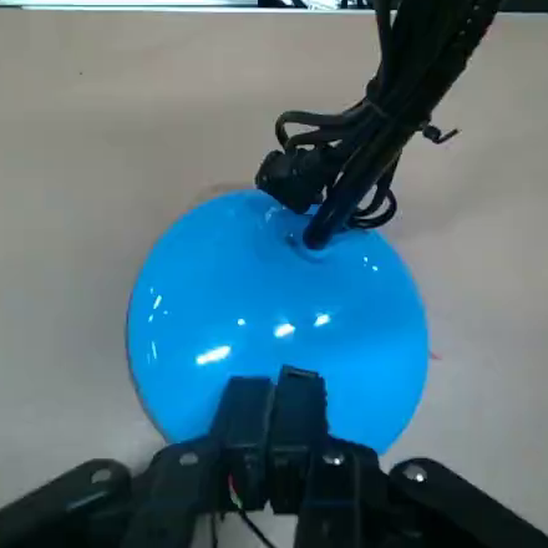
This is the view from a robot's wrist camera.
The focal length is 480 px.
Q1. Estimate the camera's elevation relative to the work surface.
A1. 8.5 inches

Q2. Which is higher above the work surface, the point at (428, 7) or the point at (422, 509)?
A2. the point at (428, 7)

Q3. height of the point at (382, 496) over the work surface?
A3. 4.5 inches

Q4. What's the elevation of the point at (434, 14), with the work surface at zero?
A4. 5.7 inches

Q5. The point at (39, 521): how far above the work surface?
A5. 4.3 inches

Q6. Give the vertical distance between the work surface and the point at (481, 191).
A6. 0.0 inches

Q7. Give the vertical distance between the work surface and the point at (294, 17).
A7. 0.0 inches

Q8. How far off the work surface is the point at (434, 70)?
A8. 5.2 inches

